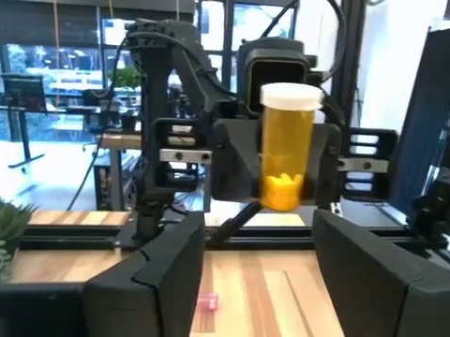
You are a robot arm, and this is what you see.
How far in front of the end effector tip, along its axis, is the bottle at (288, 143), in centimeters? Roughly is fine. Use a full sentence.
Counting only the direction the gripper points, the bottle at (288, 143) is ahead of the jaw tips by 4 centimeters.

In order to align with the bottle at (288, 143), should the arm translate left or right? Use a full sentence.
The side of the gripper that the bottle at (288, 143) is on is the right.

